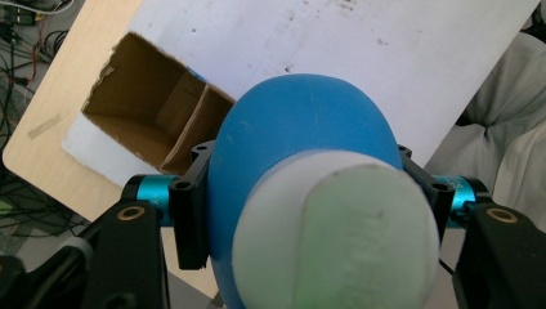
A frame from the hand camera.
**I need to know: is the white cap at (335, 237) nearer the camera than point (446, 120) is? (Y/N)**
Y

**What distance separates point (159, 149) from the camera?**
Roughly 0.329 meters.

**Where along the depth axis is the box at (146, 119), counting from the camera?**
Depth: 0.420 meters.

